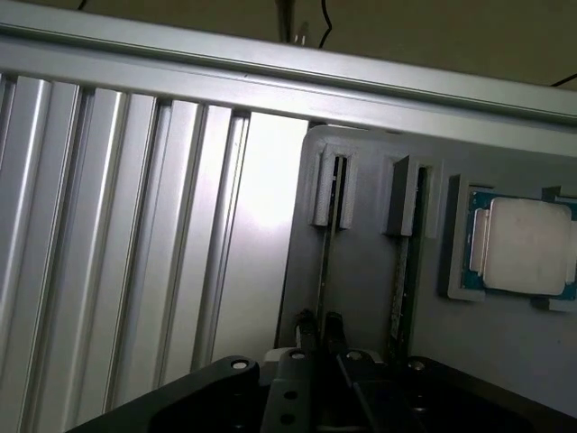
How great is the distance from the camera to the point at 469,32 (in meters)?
1.048

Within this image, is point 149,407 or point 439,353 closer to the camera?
point 149,407

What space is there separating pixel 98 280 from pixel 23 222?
0.157 feet

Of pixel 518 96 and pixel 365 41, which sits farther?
pixel 365 41

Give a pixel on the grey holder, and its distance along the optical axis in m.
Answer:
(360, 288), 0.170 m

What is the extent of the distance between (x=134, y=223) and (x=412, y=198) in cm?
13.3

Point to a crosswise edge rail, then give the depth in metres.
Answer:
(271, 72), 0.181 metres

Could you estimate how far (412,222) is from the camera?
0.492 feet

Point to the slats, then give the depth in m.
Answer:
(108,225), 0.178 m

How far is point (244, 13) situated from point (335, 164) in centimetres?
105.6

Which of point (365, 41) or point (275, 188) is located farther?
point (365, 41)

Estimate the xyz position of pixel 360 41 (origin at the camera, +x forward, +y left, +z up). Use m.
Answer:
(1.036, -0.213, 0.525)

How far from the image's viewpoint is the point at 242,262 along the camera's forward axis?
0.577ft

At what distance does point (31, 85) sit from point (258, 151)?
0.394 feet

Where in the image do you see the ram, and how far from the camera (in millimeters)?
[322,271], 170 millimeters

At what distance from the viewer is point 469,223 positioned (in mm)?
161

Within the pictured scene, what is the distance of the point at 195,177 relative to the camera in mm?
180

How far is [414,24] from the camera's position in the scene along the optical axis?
1.044 metres

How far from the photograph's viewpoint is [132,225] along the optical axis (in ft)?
0.584

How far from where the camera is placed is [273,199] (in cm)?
17.7

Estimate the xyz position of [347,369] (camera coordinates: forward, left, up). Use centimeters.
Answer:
(9.9, -1.7, -4.2)
